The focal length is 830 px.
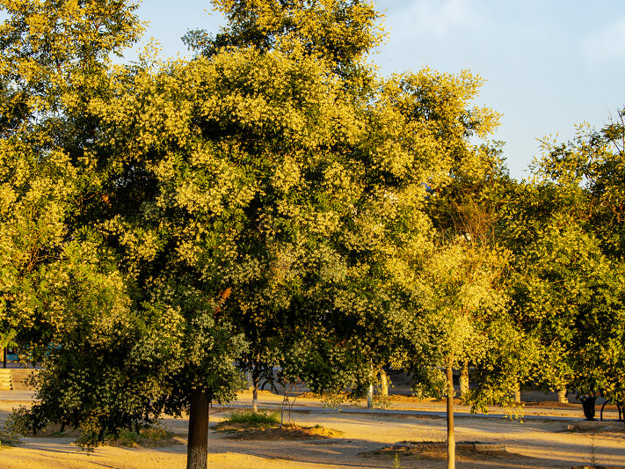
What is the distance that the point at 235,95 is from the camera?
42.6ft

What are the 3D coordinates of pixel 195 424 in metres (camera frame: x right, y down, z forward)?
(-2.05, 3.33, 14.43)

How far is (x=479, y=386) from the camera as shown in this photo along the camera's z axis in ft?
56.3

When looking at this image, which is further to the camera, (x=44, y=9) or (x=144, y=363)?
(x=44, y=9)

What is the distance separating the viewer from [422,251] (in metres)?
13.8

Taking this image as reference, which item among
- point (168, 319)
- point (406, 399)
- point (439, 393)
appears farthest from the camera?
point (406, 399)

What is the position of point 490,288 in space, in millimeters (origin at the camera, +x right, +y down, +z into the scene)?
(3506, 1065, 16650)

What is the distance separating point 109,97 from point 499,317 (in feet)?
28.4

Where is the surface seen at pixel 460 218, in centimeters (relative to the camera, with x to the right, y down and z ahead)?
(624, -66, 3569)

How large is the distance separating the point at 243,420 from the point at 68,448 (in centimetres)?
1000

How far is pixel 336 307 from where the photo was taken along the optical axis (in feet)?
40.0

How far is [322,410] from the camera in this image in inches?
1967

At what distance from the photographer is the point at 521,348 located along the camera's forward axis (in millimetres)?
16443

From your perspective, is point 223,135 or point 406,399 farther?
point 406,399

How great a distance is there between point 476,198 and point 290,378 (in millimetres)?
17203

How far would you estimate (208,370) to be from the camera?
12.1 meters

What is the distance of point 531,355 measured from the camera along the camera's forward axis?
53.8ft

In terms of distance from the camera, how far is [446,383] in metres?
15.6

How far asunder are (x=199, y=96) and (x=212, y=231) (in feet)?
7.83

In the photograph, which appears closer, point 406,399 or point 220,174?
point 220,174

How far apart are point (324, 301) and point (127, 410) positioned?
3.44 metres

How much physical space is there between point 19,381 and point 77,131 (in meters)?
53.6

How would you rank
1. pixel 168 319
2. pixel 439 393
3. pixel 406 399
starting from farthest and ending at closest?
pixel 406 399 > pixel 439 393 > pixel 168 319
